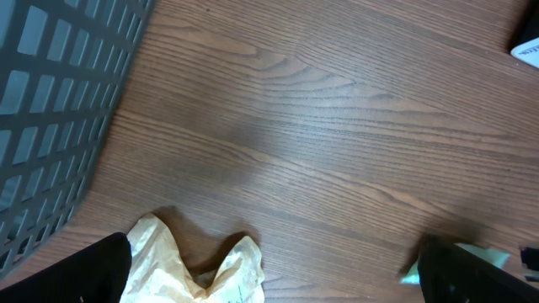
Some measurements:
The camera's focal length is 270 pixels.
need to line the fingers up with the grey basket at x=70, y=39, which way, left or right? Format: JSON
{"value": "left"}

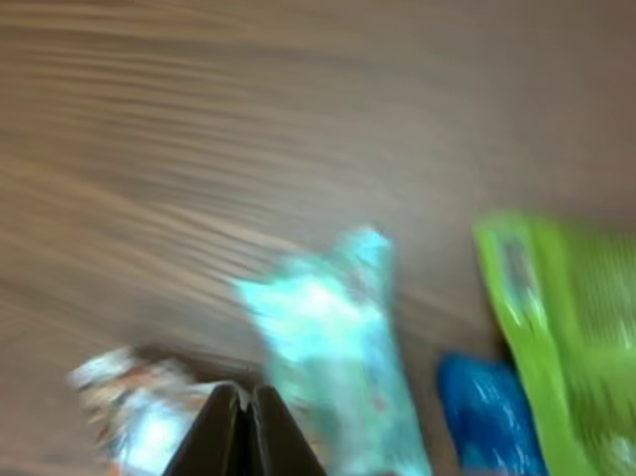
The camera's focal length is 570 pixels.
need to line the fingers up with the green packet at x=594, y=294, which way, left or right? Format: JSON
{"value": "right"}

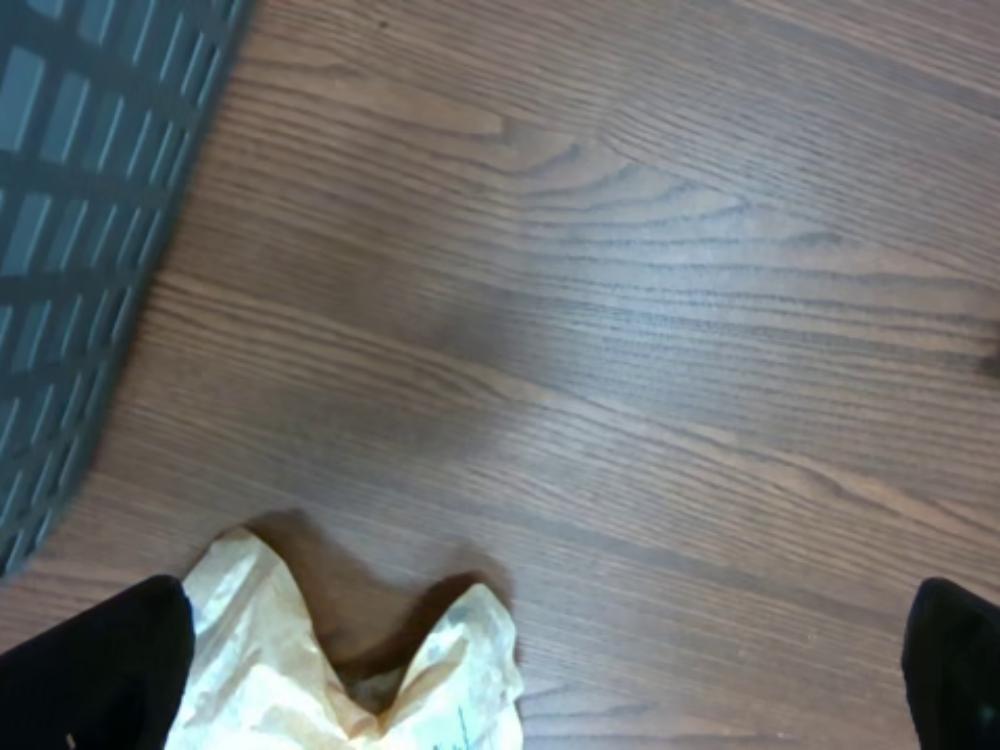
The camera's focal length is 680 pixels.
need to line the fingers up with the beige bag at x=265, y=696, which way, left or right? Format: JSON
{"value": "left"}

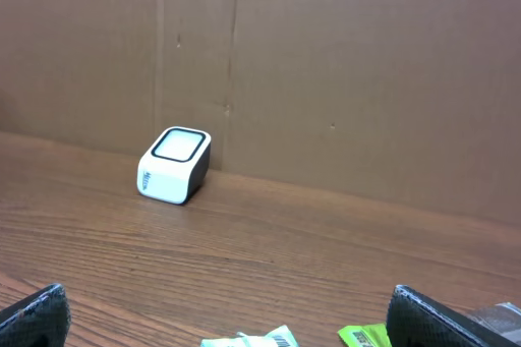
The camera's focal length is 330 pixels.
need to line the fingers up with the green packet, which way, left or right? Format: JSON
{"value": "right"}

